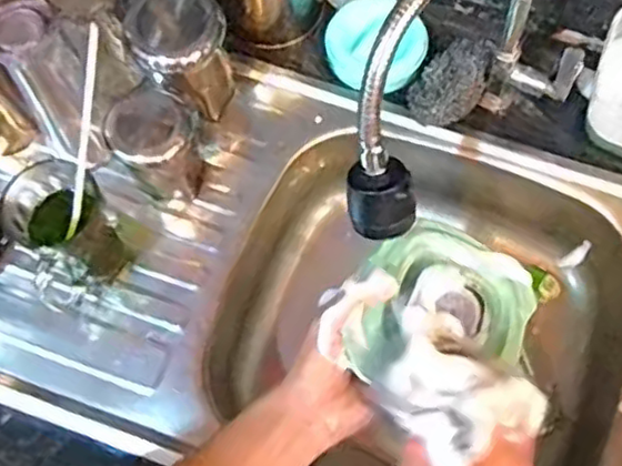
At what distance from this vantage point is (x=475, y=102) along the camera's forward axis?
71.0cm

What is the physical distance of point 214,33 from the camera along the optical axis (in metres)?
0.649

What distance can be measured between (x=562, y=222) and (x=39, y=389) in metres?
0.550

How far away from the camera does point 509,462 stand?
0.445 meters

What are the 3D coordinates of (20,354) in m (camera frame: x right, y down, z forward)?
(-0.260, 0.110, 0.681)

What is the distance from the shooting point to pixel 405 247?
0.529 m

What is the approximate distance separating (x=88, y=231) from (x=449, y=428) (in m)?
0.345

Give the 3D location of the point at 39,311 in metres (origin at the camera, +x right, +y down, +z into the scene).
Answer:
(-0.246, 0.071, 0.687)

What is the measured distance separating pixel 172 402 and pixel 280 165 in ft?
0.806

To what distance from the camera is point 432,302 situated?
0.513m

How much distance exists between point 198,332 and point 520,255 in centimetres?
37.6

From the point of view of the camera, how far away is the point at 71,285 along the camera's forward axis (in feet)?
2.178

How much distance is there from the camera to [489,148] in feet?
2.317

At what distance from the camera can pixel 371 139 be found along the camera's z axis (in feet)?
1.587

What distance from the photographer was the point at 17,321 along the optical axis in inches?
26.96

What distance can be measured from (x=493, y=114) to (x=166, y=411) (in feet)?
1.431

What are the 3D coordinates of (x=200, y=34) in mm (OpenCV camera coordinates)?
(-96, -176, 650)

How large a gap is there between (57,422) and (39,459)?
32 mm
